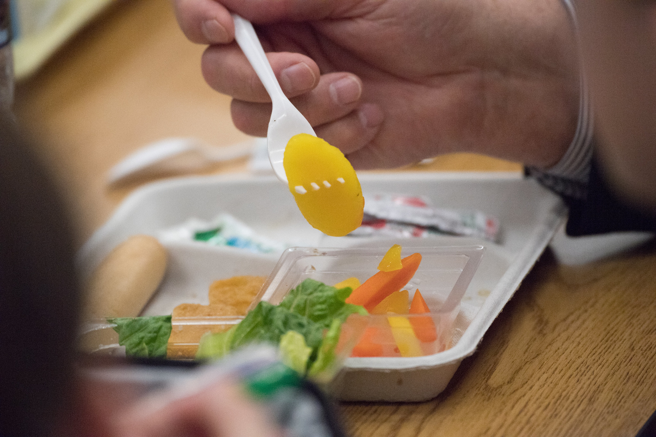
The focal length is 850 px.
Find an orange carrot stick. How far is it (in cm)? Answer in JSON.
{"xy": [384, 284], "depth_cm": 40.2}
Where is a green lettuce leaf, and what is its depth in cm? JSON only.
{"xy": [293, 328], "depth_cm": 36.9}
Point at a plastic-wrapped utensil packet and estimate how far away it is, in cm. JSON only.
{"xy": [421, 219], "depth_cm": 51.1}
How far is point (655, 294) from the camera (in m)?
0.440
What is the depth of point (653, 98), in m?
0.423
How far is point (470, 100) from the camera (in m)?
0.525
